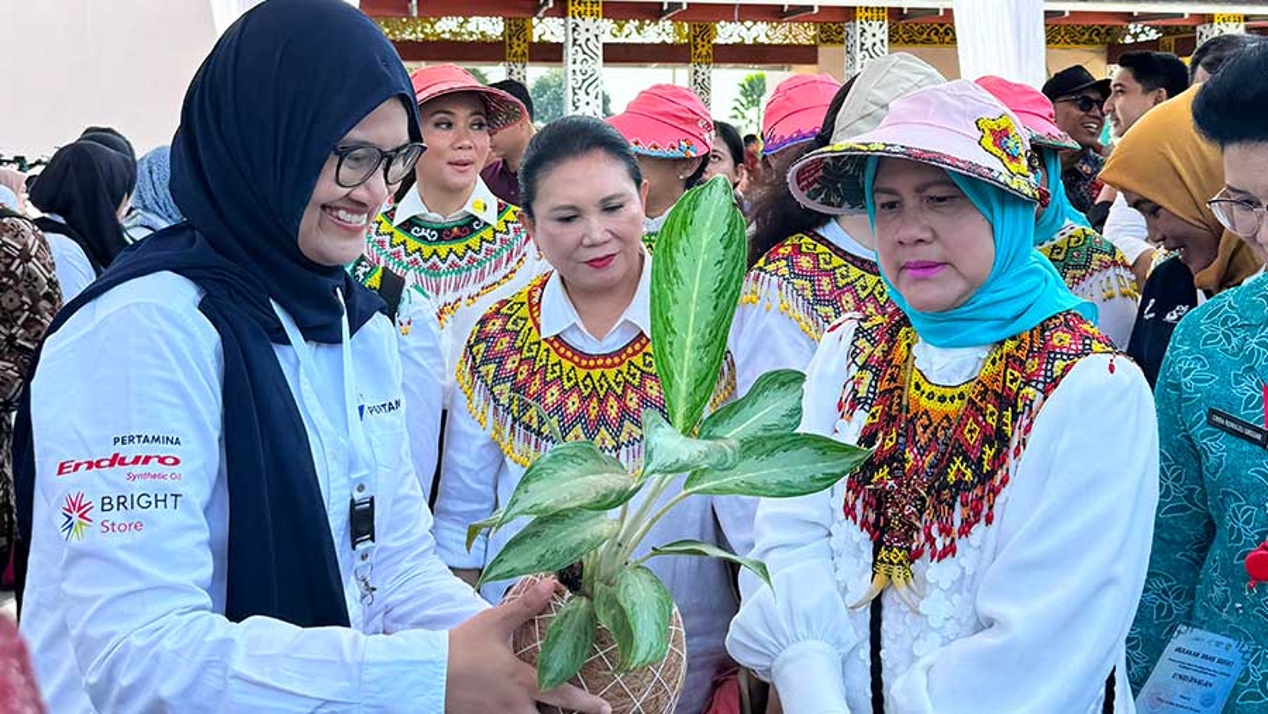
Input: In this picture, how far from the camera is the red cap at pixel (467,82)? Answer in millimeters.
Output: 4069 millimeters
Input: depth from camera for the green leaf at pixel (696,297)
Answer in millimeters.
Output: 1769 millimeters
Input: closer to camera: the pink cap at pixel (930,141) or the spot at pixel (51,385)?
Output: the spot at pixel (51,385)
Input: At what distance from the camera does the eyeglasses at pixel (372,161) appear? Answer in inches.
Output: 82.0 inches
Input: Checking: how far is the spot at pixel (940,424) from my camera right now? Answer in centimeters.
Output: 229.5 centimeters
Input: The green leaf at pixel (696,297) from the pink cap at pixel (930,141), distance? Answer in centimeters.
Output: 61.8 centimeters
